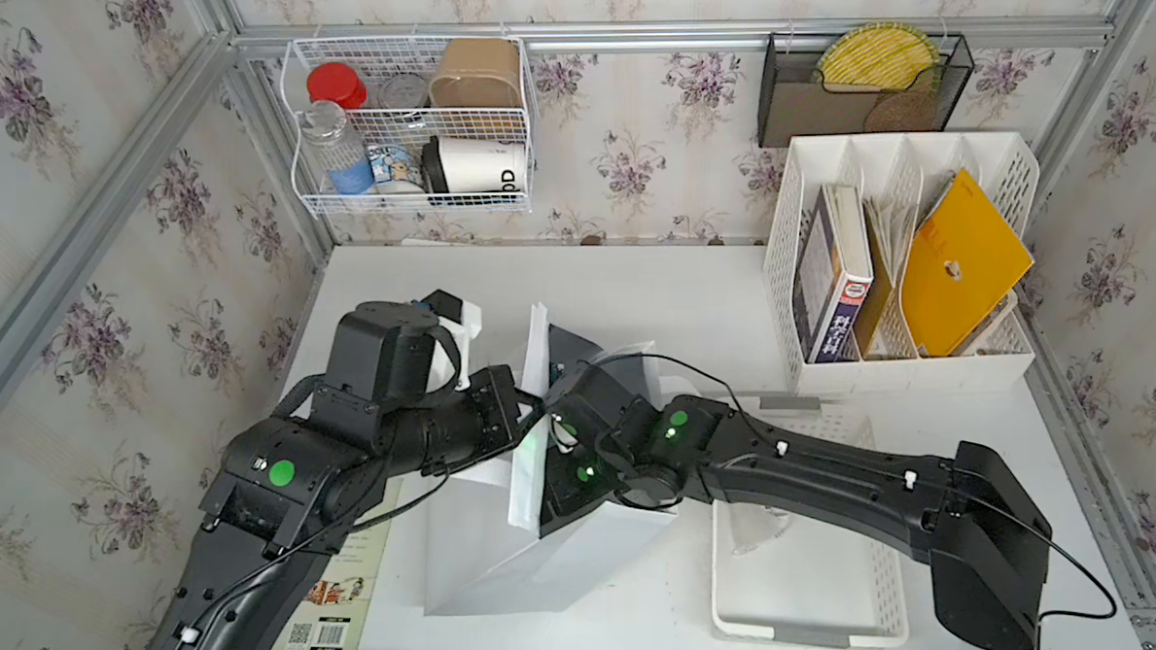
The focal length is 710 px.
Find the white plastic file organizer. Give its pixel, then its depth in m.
(896, 262), 0.887 m
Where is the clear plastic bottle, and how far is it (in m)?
(336, 159), 0.928 m
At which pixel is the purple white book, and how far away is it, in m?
(828, 292), 0.899 m
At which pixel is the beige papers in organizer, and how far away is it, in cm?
(891, 217), 94.3 cm
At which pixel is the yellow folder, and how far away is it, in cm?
(966, 258), 97.4 cm
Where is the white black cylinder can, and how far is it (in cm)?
(447, 165), 93.0 cm
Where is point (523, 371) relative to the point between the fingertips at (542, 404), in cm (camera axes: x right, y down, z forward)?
-1.9, -3.1, 0.3
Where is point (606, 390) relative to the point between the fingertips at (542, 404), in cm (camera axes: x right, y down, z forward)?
6.1, -1.9, -4.3
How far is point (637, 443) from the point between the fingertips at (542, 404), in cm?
10.2
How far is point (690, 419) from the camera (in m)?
0.60
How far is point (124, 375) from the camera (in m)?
0.80
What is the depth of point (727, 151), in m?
1.14
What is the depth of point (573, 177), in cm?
117.2
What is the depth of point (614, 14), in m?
0.98
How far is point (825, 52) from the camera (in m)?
0.95
